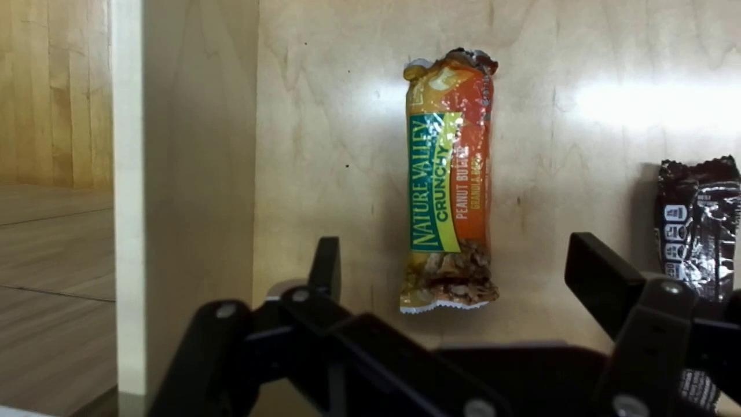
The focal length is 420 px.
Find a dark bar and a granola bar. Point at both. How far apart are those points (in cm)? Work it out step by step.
Dark bar: at (700, 231), depth ≈ 18.3 cm
Granola bar: at (451, 179), depth ≈ 19.7 cm
Difference in the image plane ≈ 10.8 cm
Depth difference = 19.7 − 18.3 = 1.4 cm
Total distance = √(difference in the image plane² + depth difference²) = √(10.8² + 1.4²) = 10.9 cm
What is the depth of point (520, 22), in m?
0.210
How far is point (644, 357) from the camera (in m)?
0.081
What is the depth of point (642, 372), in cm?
7.6
